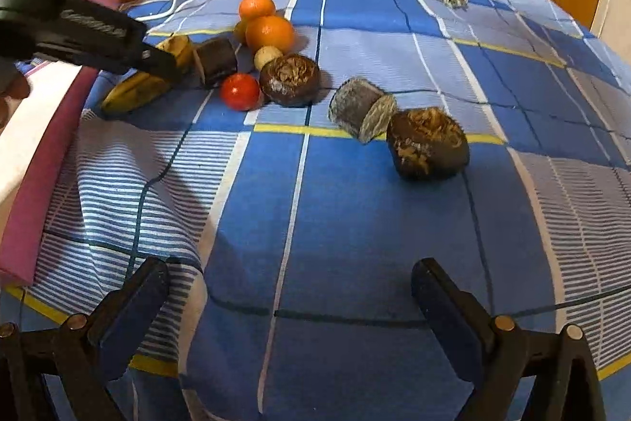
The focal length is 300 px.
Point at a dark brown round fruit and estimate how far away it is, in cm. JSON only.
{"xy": [428, 145], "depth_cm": 13.5}
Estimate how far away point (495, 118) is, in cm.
17.3
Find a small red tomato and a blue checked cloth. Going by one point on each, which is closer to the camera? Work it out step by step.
Small red tomato: at (238, 88), depth: about 18.2 cm
Blue checked cloth: at (289, 342), depth: about 10.0 cm
Compare the depths: 10.0 < 18.2
Answer: blue checked cloth
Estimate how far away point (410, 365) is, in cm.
8.7
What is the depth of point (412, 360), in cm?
8.8
